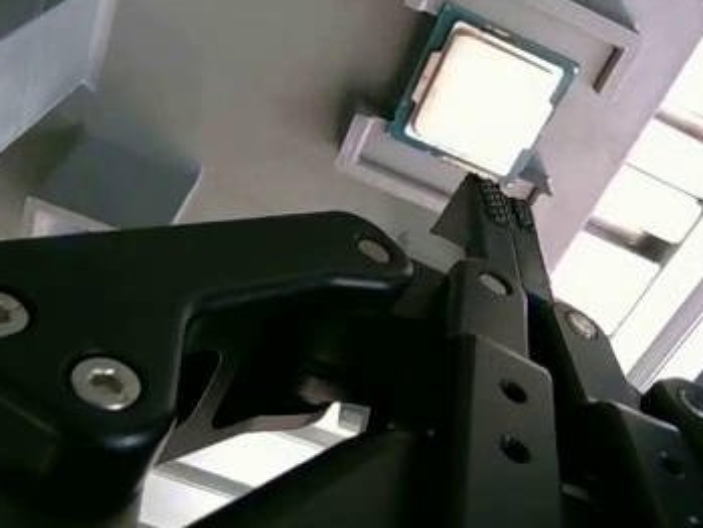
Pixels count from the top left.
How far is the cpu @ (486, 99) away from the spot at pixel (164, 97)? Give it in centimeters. approx. 8.8 centimeters
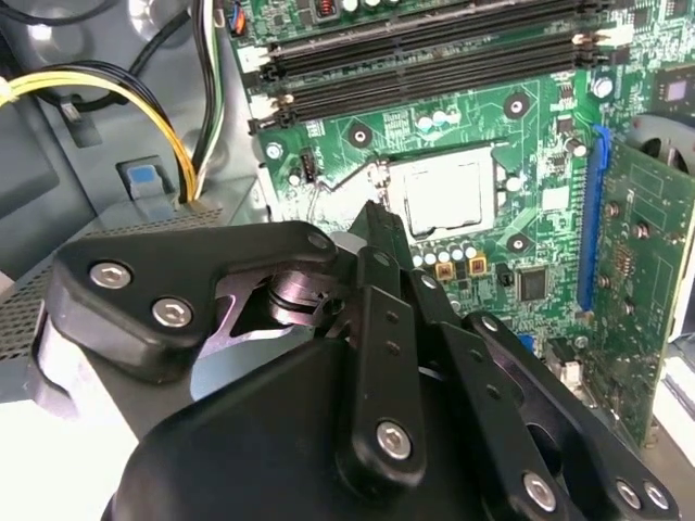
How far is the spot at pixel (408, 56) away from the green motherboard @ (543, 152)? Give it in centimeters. approx. 8.2 centimeters
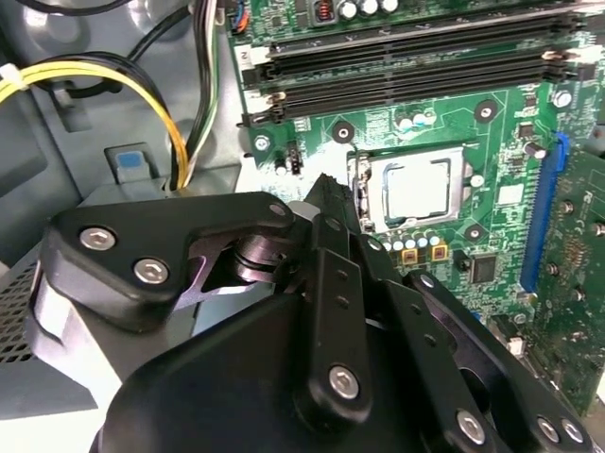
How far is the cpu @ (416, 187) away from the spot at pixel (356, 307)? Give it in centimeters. approx. 14.0 centimeters
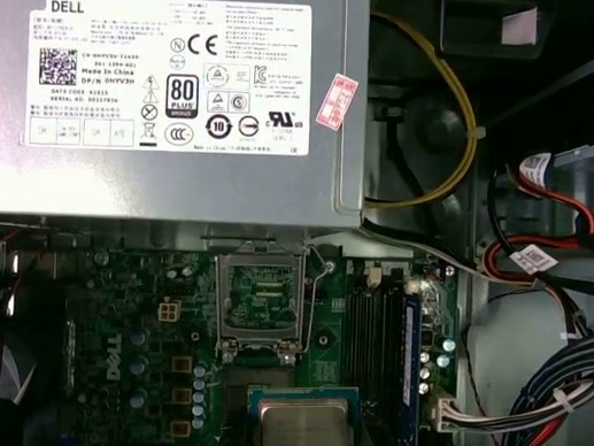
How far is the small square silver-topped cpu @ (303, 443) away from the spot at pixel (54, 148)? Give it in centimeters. approx. 11.9 centimeters
